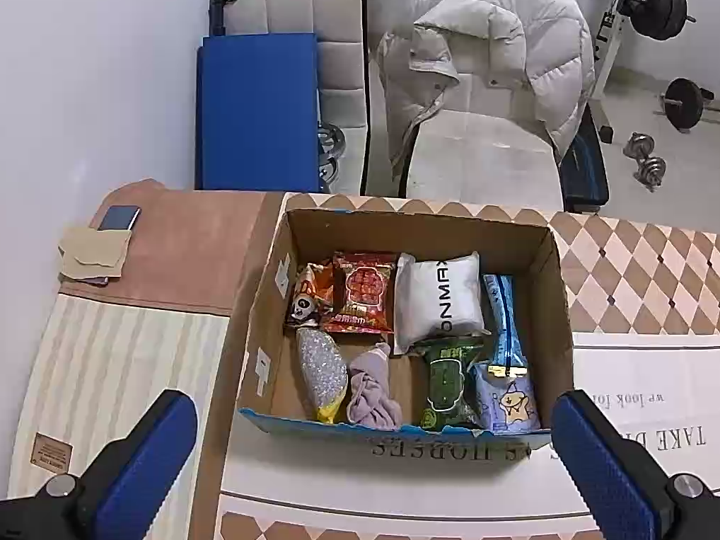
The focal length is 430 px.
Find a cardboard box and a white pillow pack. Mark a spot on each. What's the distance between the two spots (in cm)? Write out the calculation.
Cardboard box: pixel (560, 294), depth ≈ 44.4 cm
White pillow pack: pixel (438, 296), depth ≈ 48.8 cm
Offset in the image plane ≈ 13.2 cm
Depth offset = 48.8 - 44.4 = 4.4 cm
Straight-line distance = sqrt(offset in the image plane^2 + depth offset^2) = sqrt(13.2^2 + 4.4^2) = 13.9 cm
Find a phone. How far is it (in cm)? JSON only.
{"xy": [119, 216], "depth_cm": 63.5}
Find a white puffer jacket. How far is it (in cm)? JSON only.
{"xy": [489, 61], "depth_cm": 105.0}
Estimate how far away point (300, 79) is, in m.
0.946
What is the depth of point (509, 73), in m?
1.056
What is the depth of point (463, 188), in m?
1.035
